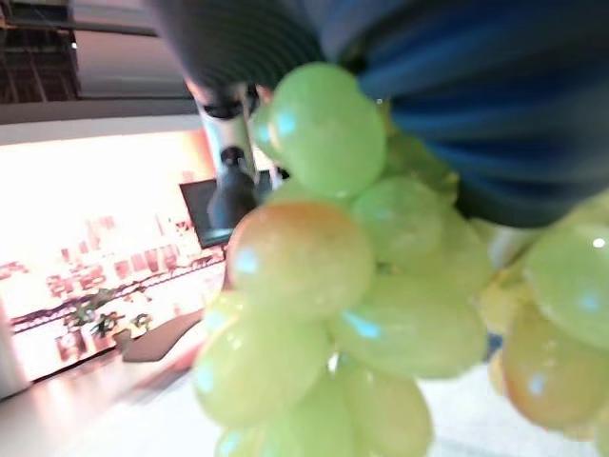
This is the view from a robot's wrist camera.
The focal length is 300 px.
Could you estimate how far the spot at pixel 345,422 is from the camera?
5.5 cm.
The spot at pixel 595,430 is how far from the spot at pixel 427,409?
3.8 cm.
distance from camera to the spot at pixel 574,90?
3.7 cm.
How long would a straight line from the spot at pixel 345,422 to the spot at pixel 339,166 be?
4.7 cm.
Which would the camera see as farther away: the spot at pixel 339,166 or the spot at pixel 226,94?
The spot at pixel 226,94.
